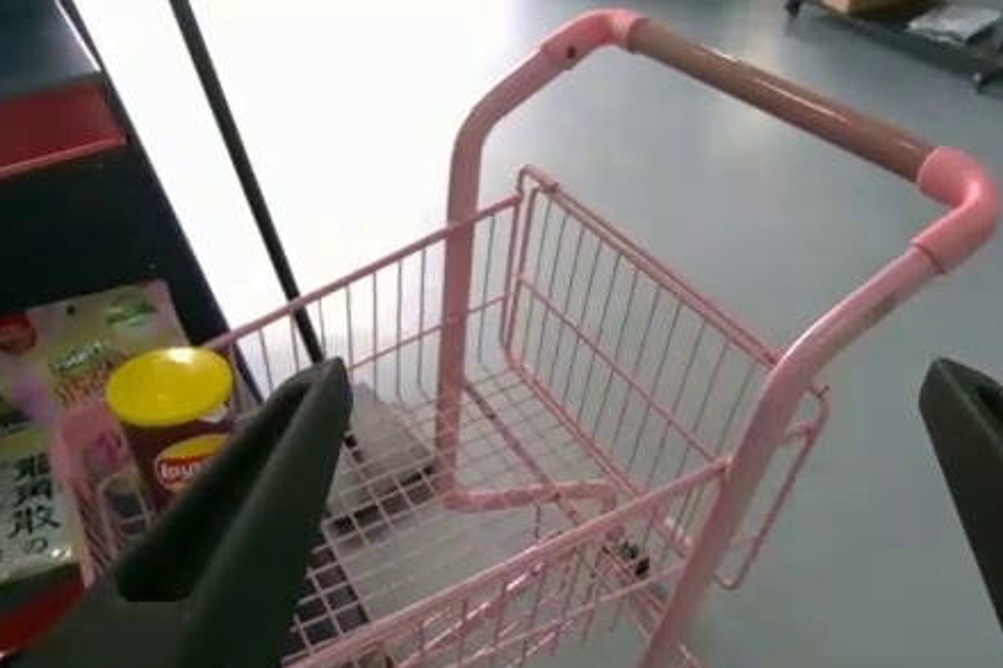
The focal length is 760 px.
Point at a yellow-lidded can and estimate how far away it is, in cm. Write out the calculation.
Position in the image: (169, 388)
Opposite edges: (128, 442), (226, 400)
Size in the image = sqrt((226 - 128)^2 + (442 - 400)^2) = 107 px
Physical size: about 6.1 cm
Distance = focal length * physical size / size in the image = 760 * 6.1 / 107 = 43.3 cm
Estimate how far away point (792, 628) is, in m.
1.223
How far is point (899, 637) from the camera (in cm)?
120.9
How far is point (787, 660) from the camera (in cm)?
118.7
